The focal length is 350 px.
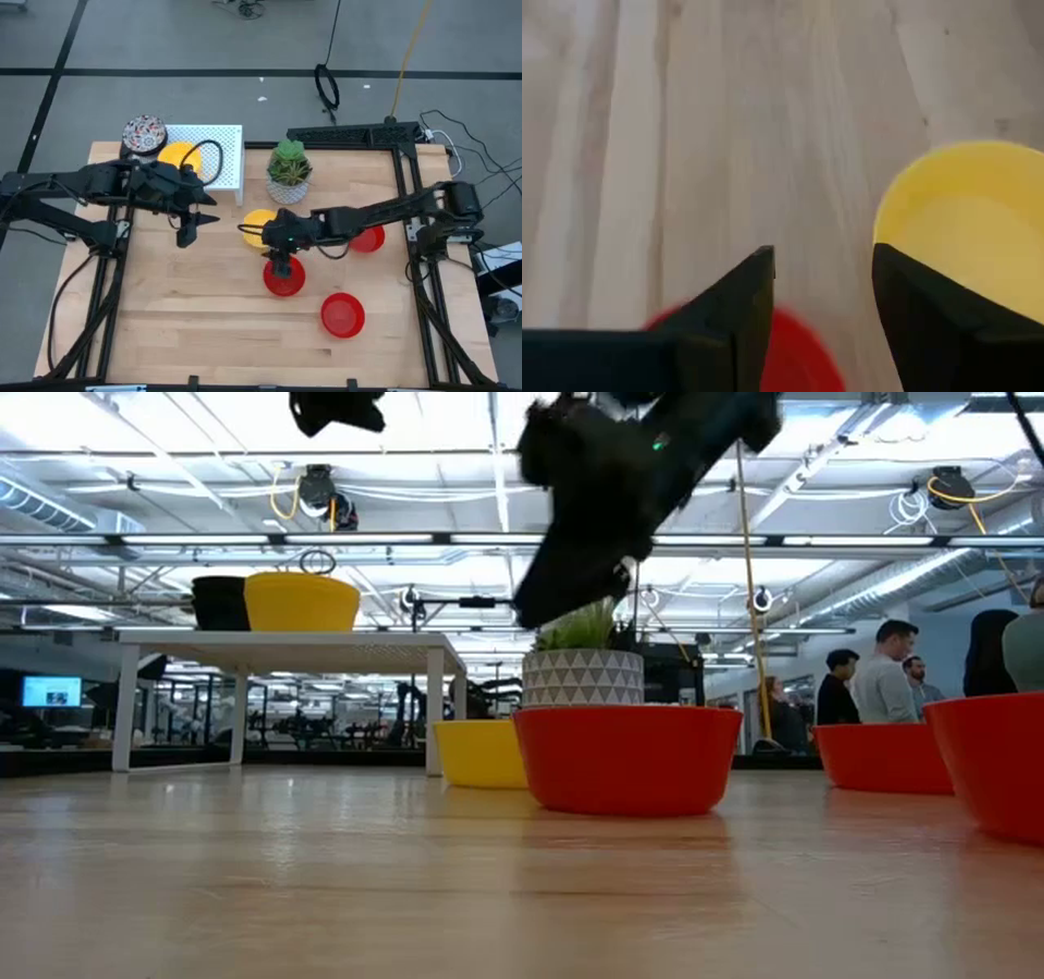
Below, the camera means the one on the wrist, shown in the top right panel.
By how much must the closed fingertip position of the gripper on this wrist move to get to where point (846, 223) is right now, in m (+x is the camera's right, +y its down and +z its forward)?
(0.029, -0.002, 0.114)

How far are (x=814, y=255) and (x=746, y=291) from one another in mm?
148

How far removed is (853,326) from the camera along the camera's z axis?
0.200 metres

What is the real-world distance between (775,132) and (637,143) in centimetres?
10.3

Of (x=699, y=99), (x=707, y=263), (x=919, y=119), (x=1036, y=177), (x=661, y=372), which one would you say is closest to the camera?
(x=661, y=372)

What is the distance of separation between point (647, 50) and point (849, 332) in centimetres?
26.7

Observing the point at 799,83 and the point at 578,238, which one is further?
the point at 799,83

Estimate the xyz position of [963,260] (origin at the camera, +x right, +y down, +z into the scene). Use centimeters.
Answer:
(10.1, 3.6, 19.4)

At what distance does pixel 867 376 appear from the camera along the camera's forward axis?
7.50 inches

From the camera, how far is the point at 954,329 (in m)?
0.061

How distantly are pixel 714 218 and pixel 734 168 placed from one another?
0.124 ft

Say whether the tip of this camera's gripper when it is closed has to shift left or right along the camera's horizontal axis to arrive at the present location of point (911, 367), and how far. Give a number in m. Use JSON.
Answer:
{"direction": "right", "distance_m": 0.017}

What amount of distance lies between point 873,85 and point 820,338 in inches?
7.02

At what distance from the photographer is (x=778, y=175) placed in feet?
0.786

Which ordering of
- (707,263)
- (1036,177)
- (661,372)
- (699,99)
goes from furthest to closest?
(699,99) → (707,263) → (1036,177) → (661,372)

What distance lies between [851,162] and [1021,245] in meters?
0.110

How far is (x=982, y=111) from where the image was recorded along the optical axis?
0.240 meters

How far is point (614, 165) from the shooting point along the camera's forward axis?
10.09 inches

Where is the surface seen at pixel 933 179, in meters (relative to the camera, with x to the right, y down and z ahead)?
(0.083, -0.009, 0.193)

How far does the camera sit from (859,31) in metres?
0.277

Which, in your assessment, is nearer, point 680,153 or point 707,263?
point 707,263

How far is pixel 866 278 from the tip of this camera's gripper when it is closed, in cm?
11.2

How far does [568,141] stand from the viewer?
0.882 ft

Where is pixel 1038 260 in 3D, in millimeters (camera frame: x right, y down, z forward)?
(137, 35, 186)

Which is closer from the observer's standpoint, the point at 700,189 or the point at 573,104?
the point at 700,189

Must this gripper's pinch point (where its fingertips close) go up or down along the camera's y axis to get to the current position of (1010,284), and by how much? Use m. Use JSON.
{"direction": "down", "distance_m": 0.028}

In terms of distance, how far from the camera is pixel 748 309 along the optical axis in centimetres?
6.8
